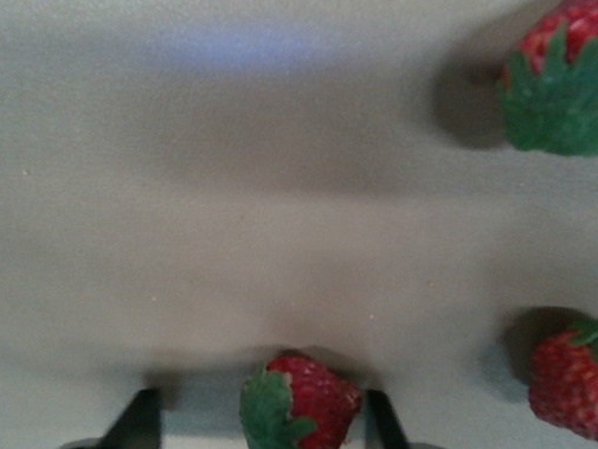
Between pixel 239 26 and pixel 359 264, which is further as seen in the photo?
pixel 359 264

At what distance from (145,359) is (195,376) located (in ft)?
0.055

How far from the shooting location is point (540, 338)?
0.137m

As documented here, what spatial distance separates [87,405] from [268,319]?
0.070 m

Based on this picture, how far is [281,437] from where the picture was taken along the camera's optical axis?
119 millimetres

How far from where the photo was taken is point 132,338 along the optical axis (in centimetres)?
13.8

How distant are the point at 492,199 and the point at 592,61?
0.147 ft

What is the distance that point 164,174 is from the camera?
11.9 cm

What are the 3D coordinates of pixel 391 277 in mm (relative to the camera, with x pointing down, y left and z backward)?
(15, -26, -130)

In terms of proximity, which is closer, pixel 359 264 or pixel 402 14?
pixel 402 14

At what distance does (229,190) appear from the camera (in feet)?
0.395

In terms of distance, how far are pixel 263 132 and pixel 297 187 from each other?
1.7 cm

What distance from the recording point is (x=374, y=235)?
12.5 centimetres

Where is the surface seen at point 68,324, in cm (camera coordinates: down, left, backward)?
(3.0, 7.0, -13.6)

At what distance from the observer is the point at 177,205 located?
0.400 feet

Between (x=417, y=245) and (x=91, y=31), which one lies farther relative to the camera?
(x=417, y=245)

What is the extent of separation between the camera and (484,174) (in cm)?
11.8

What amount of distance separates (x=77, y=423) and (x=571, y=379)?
0.153 metres

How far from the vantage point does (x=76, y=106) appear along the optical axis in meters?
0.112

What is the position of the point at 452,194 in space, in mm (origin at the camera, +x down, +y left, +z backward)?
(-8, -40, -121)

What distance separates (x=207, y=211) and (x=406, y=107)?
5.7 cm
